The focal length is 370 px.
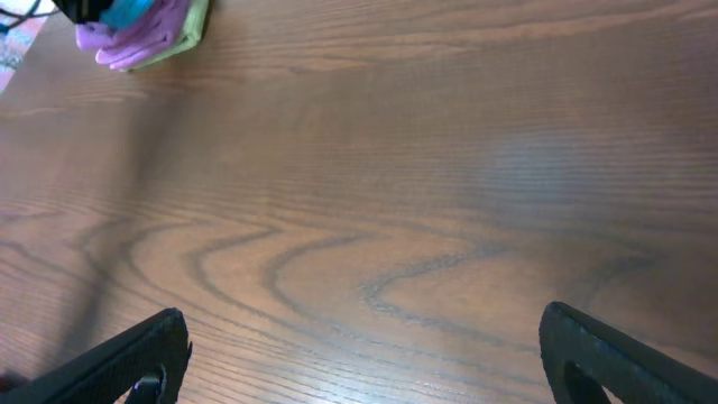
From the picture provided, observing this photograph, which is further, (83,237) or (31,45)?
(31,45)

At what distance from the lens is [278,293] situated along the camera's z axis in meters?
0.310

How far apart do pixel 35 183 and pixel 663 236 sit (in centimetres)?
75.9

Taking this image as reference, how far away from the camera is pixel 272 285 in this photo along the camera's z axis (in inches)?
12.43

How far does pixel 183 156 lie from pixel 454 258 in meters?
0.337

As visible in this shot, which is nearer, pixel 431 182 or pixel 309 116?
pixel 431 182

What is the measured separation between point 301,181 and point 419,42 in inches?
6.93

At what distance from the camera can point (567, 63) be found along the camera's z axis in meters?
0.283

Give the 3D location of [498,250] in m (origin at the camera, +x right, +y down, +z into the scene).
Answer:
(0.099, 0.035, 0.253)

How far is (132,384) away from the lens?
77mm

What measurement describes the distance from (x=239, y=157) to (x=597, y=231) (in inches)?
12.97

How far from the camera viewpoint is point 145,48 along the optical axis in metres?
0.514

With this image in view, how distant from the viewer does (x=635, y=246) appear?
0.727ft

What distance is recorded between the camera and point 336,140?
1.138 ft

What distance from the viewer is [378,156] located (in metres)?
0.321

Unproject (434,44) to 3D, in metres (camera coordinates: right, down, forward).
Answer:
(0.075, -0.147, 0.343)

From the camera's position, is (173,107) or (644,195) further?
(173,107)
